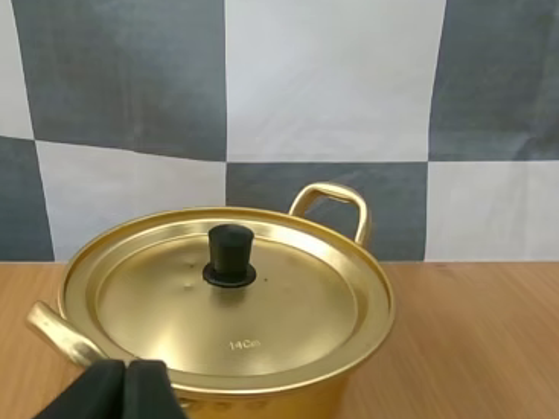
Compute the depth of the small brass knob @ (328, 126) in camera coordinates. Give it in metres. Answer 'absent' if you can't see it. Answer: absent
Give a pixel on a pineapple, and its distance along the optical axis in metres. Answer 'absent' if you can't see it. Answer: absent
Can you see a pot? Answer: yes
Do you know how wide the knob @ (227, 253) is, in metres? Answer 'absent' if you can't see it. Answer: 0.020 metres
